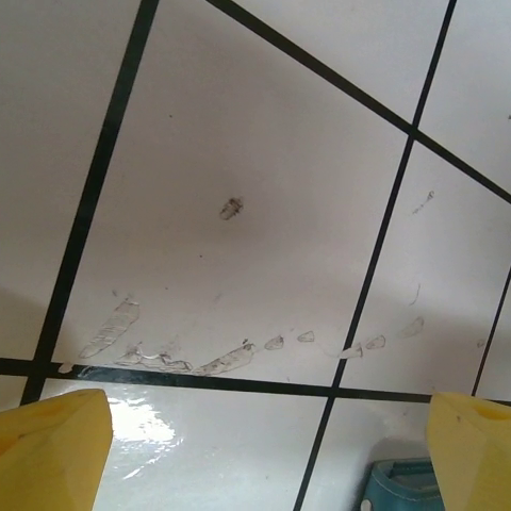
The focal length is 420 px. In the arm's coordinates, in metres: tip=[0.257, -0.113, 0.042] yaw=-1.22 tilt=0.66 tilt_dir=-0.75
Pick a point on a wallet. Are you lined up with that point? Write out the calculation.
Wallet: at (398, 488)
Spot straight below the gripper: (200, 358)
Offset right in the picture ≈ 0.078 m
Offset up in the picture ≈ -0.070 m
Picture right, in the arm's axes = (cos(yaw), sin(yaw)) = (cos(-1.22), sin(-1.22)) = (0.344, -0.939)
Picture up, in the arm's axes = (-sin(yaw), cos(yaw)) = (0.939, 0.344)
Move = offset right · picture right + offset up · picture up = 0.078 · (0.344, -0.939) + (-0.070) · (0.939, 0.344) = (-0.039, -0.097) m
Target = tip + move = (0.257, -0.113) + (-0.039, -0.097) = (0.218, -0.210) m
Distance to move = √((-0.039)² + (-0.097)²) = 0.105 m
Lined up (within 0.02 m)? 0.105 ≥ 0.02, so no
